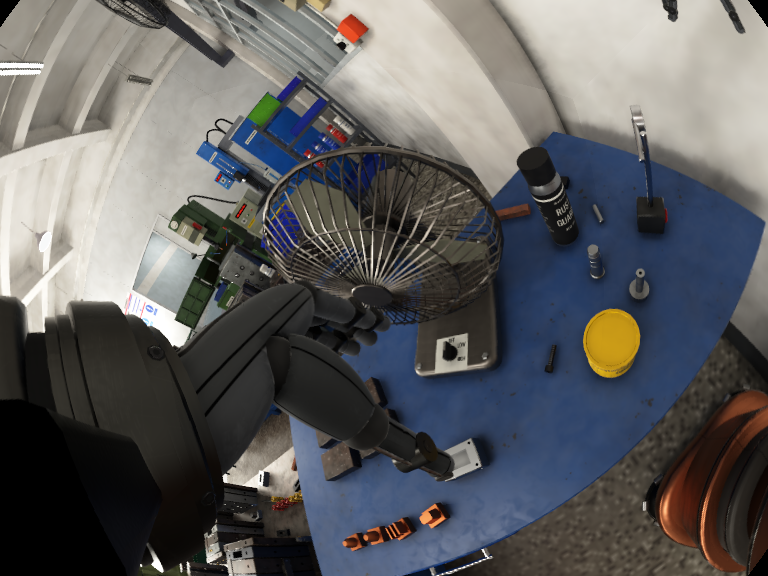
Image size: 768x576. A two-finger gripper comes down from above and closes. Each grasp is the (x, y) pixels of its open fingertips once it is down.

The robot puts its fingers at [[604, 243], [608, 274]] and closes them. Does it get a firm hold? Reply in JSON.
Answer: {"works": false, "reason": "slips"}

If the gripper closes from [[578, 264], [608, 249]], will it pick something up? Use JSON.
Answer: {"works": true}

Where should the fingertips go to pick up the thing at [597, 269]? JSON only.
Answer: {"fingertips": [[583, 257], [608, 263]]}

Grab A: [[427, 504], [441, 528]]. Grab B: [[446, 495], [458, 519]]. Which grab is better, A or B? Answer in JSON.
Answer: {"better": "A", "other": "misses"}

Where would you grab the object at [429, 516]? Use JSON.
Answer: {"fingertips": [[430, 500], [439, 530]]}

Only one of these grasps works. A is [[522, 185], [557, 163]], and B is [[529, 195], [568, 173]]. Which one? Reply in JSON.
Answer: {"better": "A", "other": "slips"}

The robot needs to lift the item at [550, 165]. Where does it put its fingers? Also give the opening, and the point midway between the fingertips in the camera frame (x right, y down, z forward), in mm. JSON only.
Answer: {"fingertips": [[519, 180], [558, 162]], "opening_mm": 79, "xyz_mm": [264, -199, 398]}

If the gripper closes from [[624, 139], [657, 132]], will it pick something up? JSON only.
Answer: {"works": true}

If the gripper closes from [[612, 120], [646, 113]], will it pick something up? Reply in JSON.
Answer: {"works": false, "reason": "off_balance"}

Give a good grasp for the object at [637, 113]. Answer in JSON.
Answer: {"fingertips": [[627, 147], [651, 144]]}

